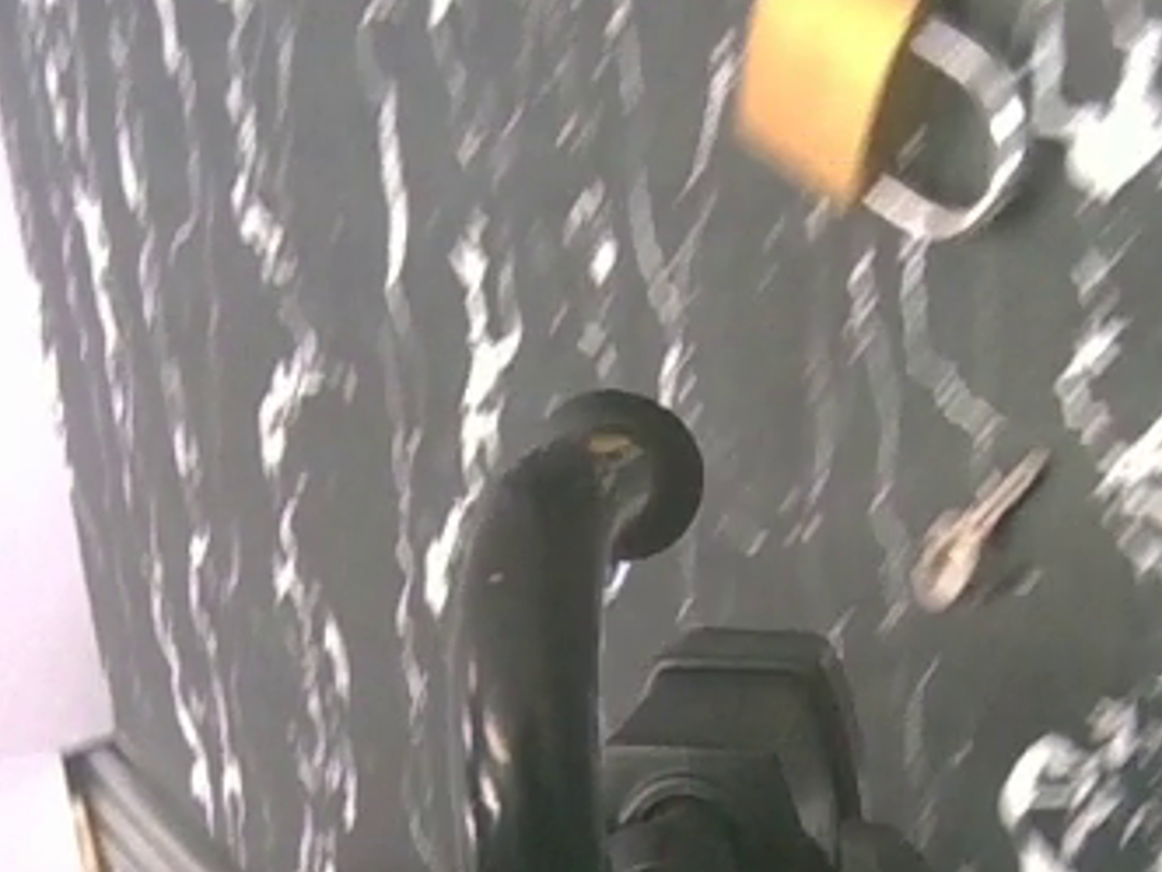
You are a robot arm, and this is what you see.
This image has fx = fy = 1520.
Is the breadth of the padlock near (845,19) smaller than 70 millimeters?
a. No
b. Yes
b
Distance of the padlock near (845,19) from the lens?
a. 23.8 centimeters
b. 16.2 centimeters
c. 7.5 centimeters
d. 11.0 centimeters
a
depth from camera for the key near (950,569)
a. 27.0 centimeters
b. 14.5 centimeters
a
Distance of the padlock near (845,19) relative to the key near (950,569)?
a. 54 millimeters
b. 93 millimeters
b
